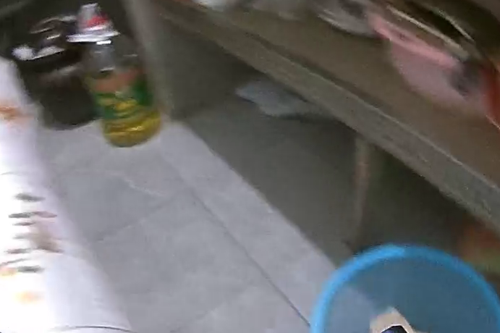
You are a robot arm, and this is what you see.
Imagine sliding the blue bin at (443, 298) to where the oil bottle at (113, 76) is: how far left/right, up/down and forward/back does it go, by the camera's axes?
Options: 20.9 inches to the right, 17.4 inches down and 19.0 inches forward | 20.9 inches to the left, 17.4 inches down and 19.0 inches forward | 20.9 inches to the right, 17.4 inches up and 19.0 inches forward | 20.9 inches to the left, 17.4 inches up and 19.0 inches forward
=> 20.9 inches to the left, 17.4 inches up and 19.0 inches forward
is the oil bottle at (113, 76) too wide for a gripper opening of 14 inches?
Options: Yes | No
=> No
